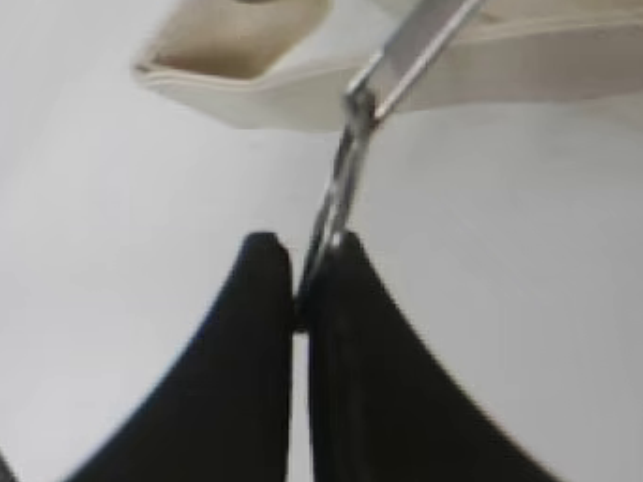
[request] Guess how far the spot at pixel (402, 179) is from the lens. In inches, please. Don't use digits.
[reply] Seven inches.
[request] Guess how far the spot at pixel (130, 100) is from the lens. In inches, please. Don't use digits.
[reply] Eight inches.
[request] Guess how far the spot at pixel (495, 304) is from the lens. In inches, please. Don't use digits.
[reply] Six inches.
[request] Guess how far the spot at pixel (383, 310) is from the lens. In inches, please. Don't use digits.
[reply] Four inches.
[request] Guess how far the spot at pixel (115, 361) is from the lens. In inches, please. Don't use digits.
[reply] Eight inches.
